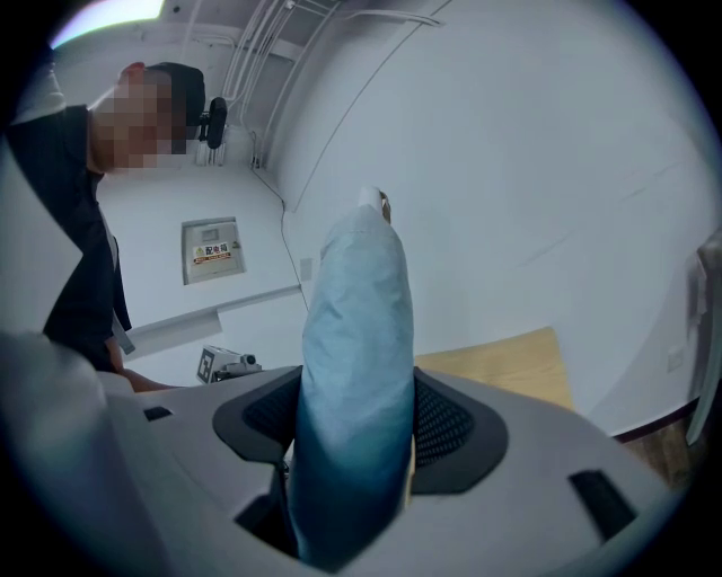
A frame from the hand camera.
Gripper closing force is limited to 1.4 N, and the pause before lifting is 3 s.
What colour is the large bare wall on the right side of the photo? White or pale grey
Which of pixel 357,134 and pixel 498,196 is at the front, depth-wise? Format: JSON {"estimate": "pixel 498,196"}
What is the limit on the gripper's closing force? The gripper's closing force is limited to 1.4 N.
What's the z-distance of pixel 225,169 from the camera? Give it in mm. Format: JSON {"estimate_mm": 1247}
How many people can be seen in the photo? There is one person in view.
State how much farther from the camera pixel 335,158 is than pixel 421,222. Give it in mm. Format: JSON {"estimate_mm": 248}
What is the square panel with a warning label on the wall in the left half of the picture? An electrical distribution box
